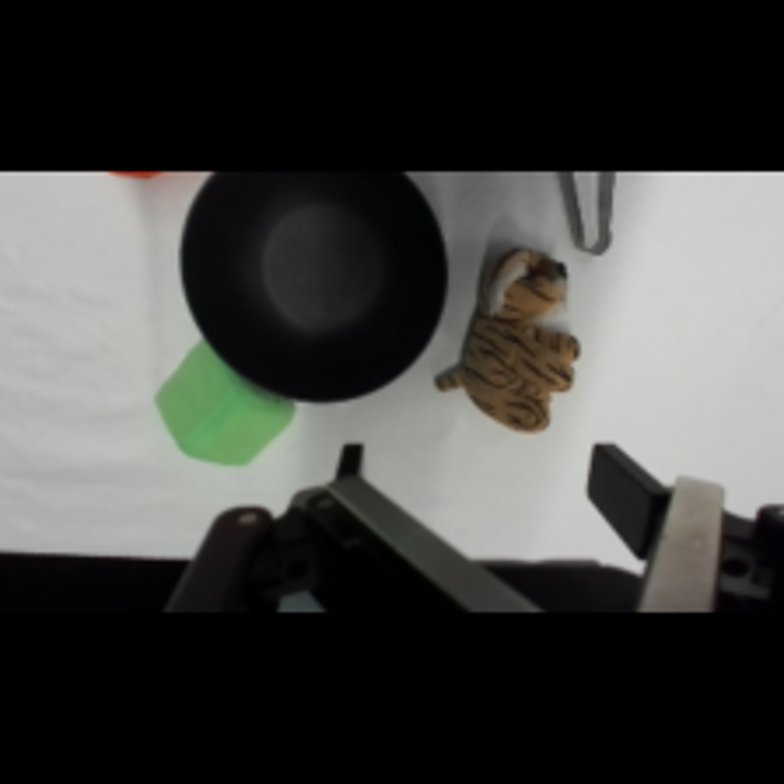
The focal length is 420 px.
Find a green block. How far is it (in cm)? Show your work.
Position in the image: (218, 407)
Edges: (169, 379), (263, 446)
Size in pixels = √((263 - 169)² + (446 - 379)²) = 115 px
Real size ≈ 9.8 cm
Distance = focal length × real size / size in pixels = 420 × 9.8 / 115 = 35.8 cm
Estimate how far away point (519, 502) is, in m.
0.445
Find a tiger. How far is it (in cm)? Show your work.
Position in the image: (512, 358)
Edges: (486, 415), (561, 265)
Size in pixels = √((561 - 486)² + (415 - 265)²) = 168 px
Real size ≈ 12.6 cm
Distance = focal length × real size / size in pixels = 420 × 12.6 / 168 = 31.5 cm
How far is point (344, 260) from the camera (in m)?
0.340
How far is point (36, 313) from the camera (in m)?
0.343
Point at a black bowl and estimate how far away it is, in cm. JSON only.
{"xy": [316, 281], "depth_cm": 34.5}
